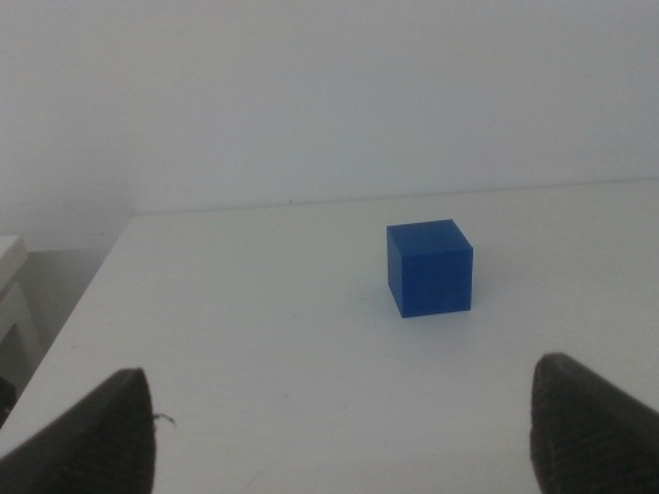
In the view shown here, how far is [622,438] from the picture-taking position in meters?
0.09

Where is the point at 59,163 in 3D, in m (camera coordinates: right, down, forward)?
(-0.275, -0.086, 0.640)

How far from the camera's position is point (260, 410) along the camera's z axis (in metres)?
0.37

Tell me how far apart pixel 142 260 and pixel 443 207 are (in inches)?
11.55

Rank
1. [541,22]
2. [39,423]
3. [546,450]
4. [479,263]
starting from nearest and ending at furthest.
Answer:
[546,450] → [39,423] → [479,263] → [541,22]

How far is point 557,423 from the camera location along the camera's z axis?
10.6 cm

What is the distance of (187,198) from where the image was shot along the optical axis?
2.155ft

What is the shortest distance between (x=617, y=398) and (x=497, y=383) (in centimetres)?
29.3

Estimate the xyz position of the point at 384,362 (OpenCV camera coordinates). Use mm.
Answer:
(36, 75, 404)

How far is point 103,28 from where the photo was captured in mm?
578

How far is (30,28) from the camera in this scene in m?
0.58

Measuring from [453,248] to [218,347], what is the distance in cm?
17.7

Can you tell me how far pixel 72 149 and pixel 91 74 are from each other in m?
0.08

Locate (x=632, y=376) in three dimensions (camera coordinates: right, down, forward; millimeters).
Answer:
(180, 77, 371)

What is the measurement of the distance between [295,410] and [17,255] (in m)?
0.40

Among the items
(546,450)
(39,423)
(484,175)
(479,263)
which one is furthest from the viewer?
(484,175)

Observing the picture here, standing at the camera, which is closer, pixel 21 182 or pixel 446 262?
pixel 446 262

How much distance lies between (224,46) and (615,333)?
415 millimetres

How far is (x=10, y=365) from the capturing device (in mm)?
619

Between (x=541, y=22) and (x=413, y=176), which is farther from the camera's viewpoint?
(x=413, y=176)

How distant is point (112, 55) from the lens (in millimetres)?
589

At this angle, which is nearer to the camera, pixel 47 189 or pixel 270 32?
pixel 270 32

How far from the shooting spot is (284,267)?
533mm
